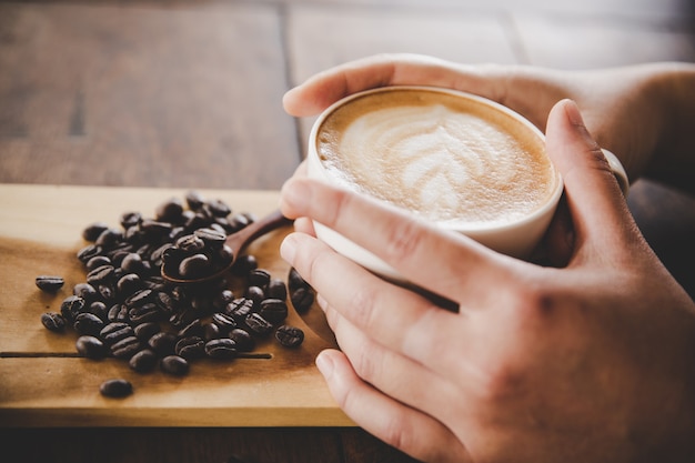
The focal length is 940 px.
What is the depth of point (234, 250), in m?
0.434
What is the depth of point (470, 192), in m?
0.354
